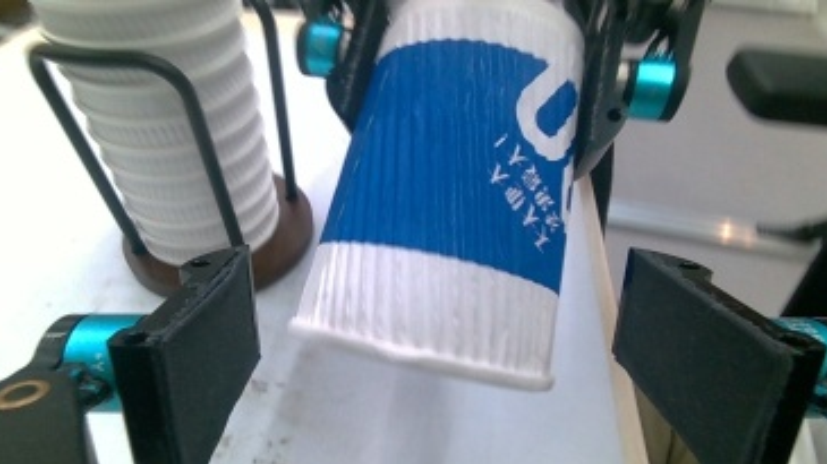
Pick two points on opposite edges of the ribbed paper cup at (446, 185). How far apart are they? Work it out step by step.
Physical size: about 5.3 cm
Endpoints: (343, 176), (567, 197)
Size in the image = sqrt((567 - 343)^2 + (197 - 176)^2) = 225 px
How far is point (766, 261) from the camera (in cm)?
108.5
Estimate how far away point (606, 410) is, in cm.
22.0
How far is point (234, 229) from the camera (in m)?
0.23
